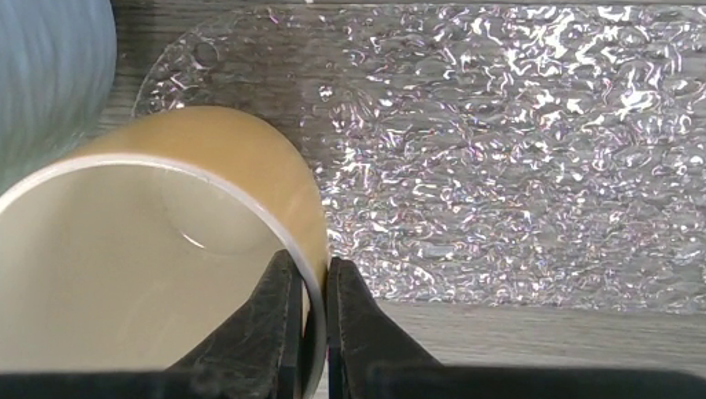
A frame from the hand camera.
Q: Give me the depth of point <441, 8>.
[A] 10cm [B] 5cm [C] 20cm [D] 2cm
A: [C]
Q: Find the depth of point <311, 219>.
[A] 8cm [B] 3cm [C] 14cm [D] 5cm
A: [C]
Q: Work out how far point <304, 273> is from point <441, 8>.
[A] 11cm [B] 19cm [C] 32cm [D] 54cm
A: [A]
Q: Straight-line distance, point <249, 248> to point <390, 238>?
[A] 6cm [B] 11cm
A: [A]
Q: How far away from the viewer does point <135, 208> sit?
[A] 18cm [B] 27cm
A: [A]
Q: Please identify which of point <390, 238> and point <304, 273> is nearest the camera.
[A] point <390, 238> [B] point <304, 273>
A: [B]
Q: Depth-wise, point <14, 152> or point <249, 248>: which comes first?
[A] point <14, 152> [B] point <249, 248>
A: [A]
